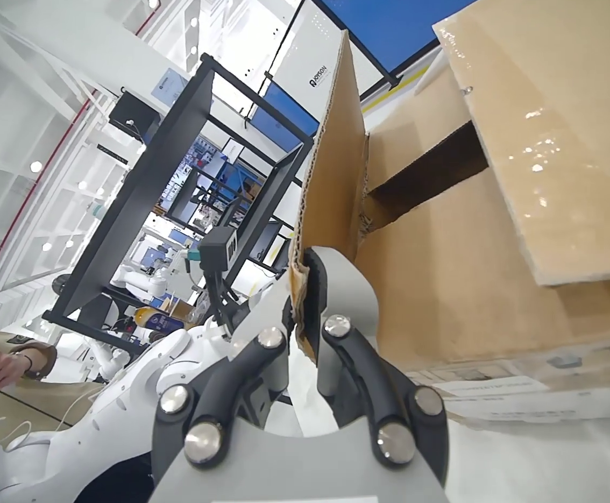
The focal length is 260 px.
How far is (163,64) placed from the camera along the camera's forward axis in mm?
3093

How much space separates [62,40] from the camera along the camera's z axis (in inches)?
113.15

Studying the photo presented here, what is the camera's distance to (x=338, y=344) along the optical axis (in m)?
0.077

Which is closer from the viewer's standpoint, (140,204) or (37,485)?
(37,485)

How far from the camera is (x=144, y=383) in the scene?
323 mm

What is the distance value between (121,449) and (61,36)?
4.651m

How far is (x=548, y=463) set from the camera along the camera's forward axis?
0.168 m

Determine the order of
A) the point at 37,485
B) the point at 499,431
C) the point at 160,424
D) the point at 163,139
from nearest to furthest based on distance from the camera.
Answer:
the point at 160,424, the point at 499,431, the point at 37,485, the point at 163,139

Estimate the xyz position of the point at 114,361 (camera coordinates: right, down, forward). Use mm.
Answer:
(-864, 504, 1160)

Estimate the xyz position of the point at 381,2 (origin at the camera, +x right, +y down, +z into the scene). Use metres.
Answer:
(0.588, -1.926, 1.905)

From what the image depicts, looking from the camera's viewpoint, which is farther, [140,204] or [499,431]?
[140,204]

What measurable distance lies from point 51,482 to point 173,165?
2.762 ft

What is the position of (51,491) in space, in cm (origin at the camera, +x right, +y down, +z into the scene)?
(-34.8, 32.8, 31.8)

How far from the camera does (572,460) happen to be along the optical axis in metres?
0.158

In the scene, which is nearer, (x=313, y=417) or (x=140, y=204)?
(x=313, y=417)

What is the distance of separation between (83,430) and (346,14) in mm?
2904

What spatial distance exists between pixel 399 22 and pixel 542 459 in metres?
2.765

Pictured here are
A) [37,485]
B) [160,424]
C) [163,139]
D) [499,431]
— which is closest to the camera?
[160,424]

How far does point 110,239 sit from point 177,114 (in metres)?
0.371

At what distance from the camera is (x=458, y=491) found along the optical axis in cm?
21.0

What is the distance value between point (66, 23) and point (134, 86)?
1.098m

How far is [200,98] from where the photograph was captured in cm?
74.6

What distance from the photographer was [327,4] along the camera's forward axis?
2050 mm
